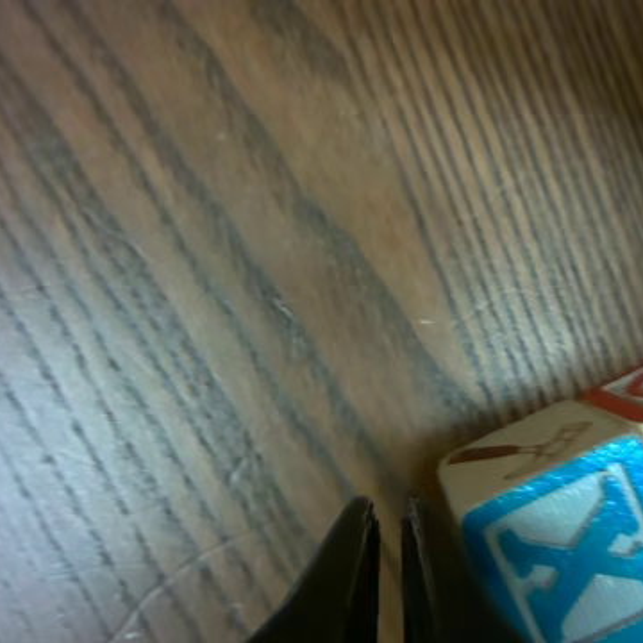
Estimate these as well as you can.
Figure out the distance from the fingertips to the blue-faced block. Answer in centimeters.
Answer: approx. 3.0 cm
